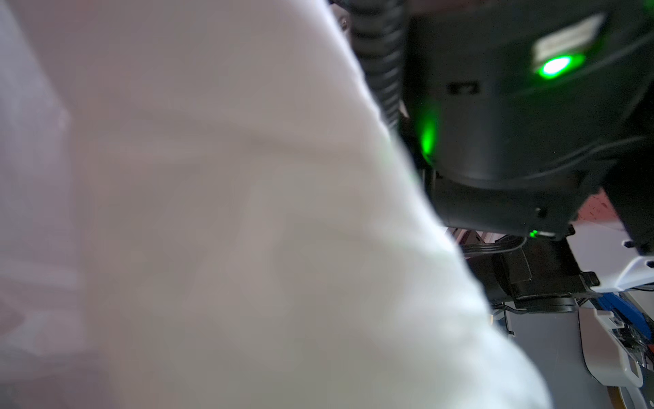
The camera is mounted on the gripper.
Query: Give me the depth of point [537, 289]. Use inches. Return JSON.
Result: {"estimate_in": 9.3}
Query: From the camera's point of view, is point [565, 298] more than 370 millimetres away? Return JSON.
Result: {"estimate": false}
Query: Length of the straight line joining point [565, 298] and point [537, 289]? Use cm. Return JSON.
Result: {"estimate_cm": 2.5}
